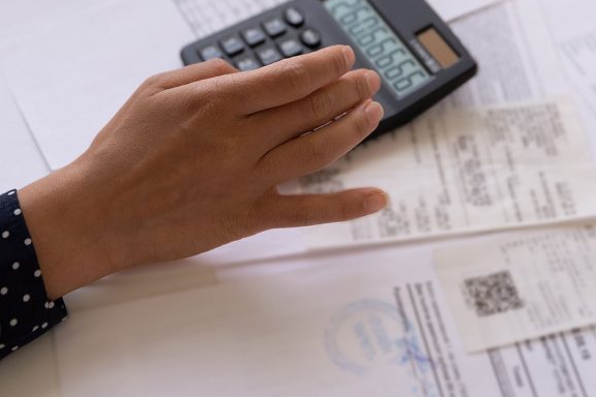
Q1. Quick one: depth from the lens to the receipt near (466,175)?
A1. Depth: 57.9 centimetres.

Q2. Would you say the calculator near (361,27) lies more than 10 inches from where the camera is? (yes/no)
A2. Yes

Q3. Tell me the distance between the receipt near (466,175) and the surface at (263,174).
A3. Just about 8.6 centimetres.

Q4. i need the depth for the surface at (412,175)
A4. 58.1 centimetres from the camera.

